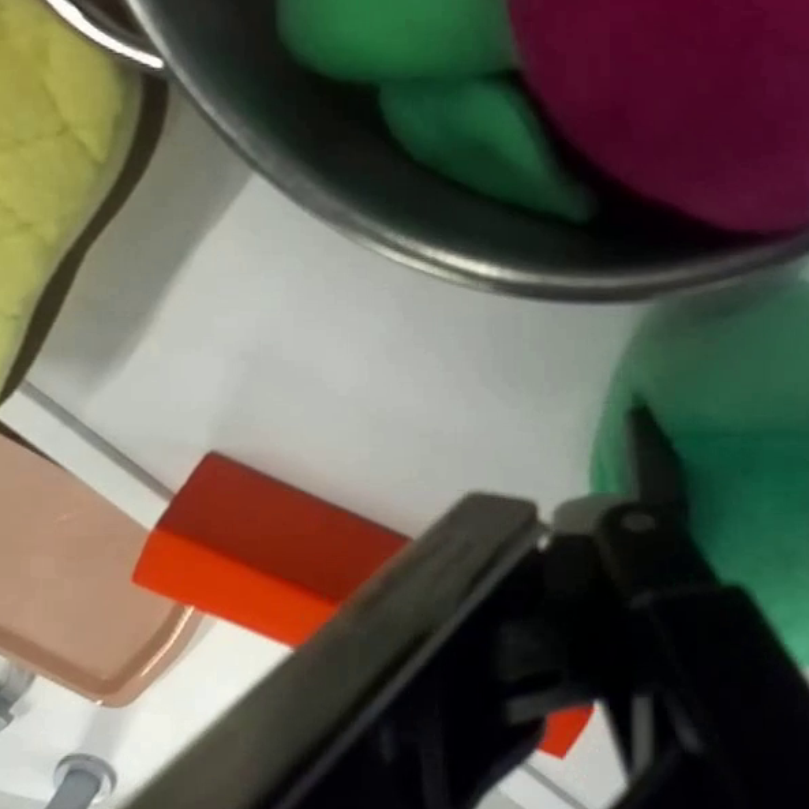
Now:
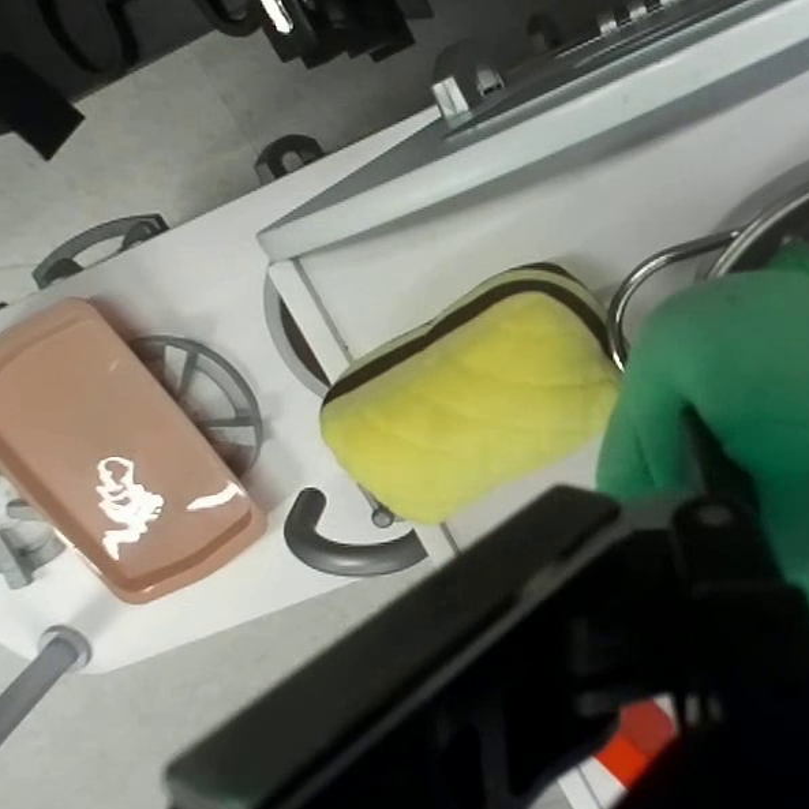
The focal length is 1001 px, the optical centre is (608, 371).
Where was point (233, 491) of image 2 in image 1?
hidden
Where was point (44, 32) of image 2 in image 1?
out of view
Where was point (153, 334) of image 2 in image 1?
hidden
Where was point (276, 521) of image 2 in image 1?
hidden
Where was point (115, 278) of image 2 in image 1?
out of view
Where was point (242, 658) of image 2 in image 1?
hidden
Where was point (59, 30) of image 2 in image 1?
out of view
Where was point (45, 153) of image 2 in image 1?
out of view
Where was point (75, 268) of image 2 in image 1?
out of view
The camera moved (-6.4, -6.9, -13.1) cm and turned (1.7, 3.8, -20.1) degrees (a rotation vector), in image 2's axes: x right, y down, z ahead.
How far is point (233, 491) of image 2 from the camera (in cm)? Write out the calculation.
Same point in image 1: hidden, so can't triangulate
Estimated depth ≈ 73.6 cm
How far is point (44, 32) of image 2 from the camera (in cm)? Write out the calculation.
Same point in image 1: out of view, so can't triangulate
Estimated depth ≈ 40.5 cm
